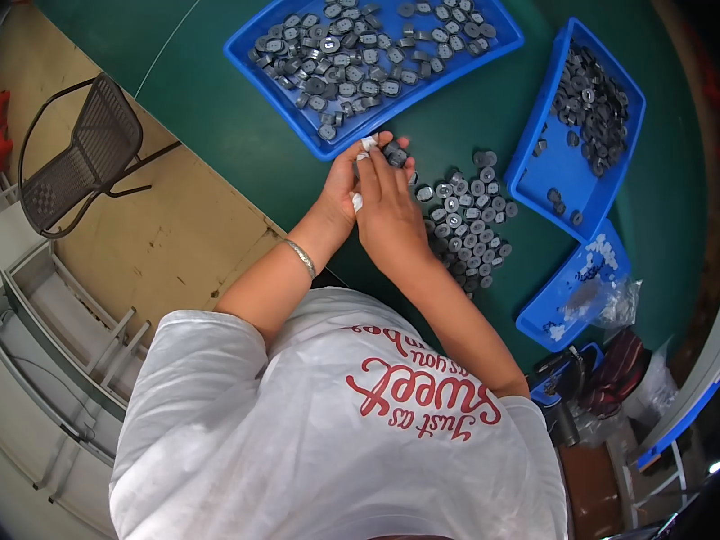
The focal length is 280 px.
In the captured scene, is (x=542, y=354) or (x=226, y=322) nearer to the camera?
(x=226, y=322)

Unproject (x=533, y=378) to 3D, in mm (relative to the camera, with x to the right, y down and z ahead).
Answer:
(550, 340, 706)

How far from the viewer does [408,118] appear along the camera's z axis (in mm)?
379

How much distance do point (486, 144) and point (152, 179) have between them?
156.3 centimetres

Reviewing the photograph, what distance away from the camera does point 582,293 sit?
0.55 metres

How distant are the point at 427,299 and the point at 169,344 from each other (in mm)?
283

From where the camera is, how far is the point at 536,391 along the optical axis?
2.380ft

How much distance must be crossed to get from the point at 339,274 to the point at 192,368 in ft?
1.40

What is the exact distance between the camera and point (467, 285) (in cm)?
52.0

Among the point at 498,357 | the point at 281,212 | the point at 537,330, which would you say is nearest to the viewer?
the point at 498,357

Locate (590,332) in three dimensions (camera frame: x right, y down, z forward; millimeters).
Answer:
(856, 230, 742)

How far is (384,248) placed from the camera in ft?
0.98

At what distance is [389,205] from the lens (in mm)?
286

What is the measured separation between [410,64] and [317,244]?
0.30 meters

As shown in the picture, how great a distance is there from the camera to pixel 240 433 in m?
0.14

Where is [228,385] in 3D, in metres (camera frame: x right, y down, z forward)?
(-0.107, 0.097, 0.198)

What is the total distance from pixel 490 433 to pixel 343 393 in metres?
0.14

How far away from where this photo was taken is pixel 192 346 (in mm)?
228

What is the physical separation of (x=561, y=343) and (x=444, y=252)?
49.5 cm

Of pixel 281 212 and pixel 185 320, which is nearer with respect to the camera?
pixel 185 320

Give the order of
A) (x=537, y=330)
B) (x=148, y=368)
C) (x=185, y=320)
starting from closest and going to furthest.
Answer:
1. (x=148, y=368)
2. (x=185, y=320)
3. (x=537, y=330)

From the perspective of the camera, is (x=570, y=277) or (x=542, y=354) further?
(x=542, y=354)

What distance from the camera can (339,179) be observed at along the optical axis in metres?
0.35
